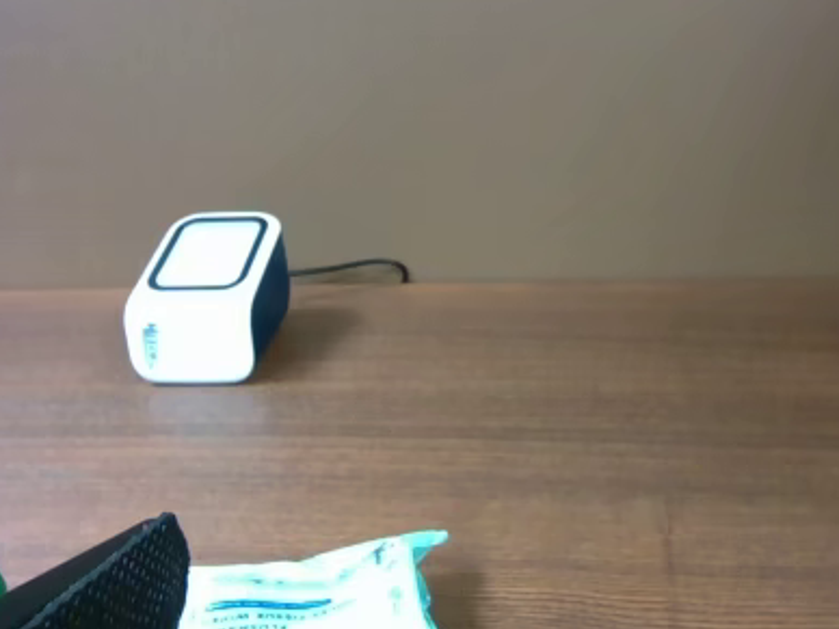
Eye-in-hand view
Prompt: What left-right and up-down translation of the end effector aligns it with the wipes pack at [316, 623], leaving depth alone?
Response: Left: 0.081 metres, then down: 0.157 metres

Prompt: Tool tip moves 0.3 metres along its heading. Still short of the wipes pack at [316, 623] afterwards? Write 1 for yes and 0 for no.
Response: 0

